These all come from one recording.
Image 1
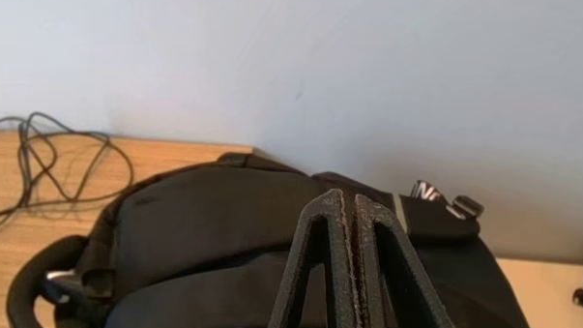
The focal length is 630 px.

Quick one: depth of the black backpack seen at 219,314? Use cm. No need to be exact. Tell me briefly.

Approximately 45 cm.

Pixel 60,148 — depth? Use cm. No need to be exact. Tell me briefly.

83 cm from the camera.

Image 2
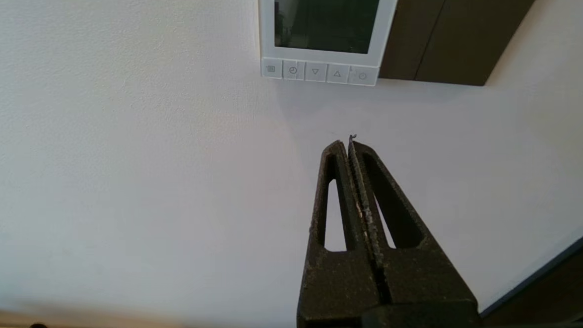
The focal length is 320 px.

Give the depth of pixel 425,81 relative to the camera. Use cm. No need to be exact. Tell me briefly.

About 22 cm.

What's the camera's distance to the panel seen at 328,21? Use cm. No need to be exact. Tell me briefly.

Depth: 19 cm.

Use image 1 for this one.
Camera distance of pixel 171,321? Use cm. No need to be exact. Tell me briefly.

Somewhere near 45 cm.

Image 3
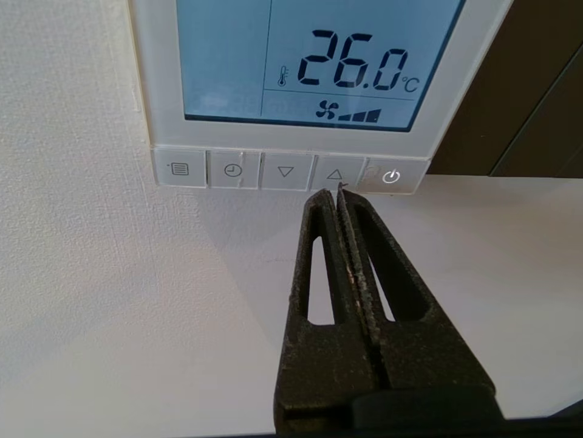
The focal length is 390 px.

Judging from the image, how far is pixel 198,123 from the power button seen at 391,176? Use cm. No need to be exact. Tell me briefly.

Somewhere around 6 cm.

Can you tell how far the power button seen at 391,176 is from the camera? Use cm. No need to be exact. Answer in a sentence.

It's about 12 cm away.

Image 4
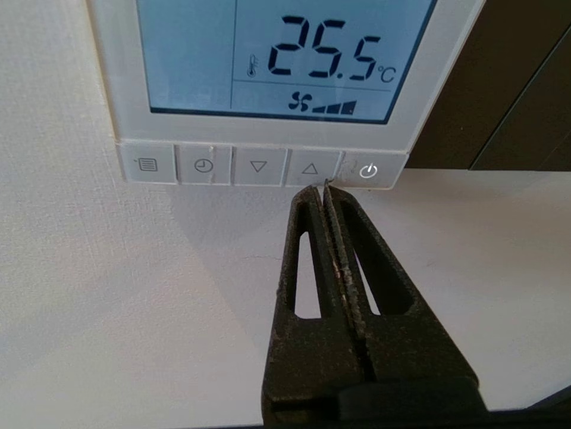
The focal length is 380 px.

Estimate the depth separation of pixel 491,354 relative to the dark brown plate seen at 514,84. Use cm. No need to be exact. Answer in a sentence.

I'd say 20 cm.

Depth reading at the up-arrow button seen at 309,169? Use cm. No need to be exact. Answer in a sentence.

The up-arrow button seen at 309,169 sits about 11 cm away.

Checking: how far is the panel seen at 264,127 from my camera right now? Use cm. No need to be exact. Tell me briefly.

Roughly 10 cm.

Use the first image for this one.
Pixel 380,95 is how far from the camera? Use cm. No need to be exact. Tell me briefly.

Roughly 75 cm.

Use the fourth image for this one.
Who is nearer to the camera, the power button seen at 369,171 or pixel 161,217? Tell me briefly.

The power button seen at 369,171, it seems.

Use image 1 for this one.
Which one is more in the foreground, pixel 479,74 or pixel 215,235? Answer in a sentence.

It's pixel 215,235.

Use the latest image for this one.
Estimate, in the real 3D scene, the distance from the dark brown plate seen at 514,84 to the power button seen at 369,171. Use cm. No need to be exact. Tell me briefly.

Roughly 5 cm in a straight line.

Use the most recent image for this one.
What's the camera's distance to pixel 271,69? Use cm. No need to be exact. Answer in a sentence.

It's roughly 8 cm from the lens.

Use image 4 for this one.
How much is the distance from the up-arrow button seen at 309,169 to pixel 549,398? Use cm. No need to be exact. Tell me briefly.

Straight line: 46 cm.

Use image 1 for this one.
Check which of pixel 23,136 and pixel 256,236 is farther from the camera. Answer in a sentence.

Pixel 23,136 is further away.

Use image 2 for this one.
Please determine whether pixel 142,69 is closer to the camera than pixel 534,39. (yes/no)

no

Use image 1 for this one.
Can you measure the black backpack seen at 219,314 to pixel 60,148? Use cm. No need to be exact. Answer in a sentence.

That's roughly 47 cm.

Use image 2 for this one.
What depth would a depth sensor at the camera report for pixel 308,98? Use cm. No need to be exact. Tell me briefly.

25 cm or so.

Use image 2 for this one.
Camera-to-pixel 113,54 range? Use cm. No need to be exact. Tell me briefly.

Looks like 24 cm.

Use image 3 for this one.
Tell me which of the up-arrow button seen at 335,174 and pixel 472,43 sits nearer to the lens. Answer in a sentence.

Pretty sure it's pixel 472,43.

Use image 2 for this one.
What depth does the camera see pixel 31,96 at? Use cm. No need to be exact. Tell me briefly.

Roughly 28 cm from the viewpoint.

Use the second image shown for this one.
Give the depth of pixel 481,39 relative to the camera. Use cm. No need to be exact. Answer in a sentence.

Its depth is about 20 cm.

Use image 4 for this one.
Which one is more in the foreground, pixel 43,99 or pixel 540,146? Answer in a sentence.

Pixel 43,99 is closest.

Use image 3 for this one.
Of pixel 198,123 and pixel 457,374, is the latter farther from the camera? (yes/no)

no

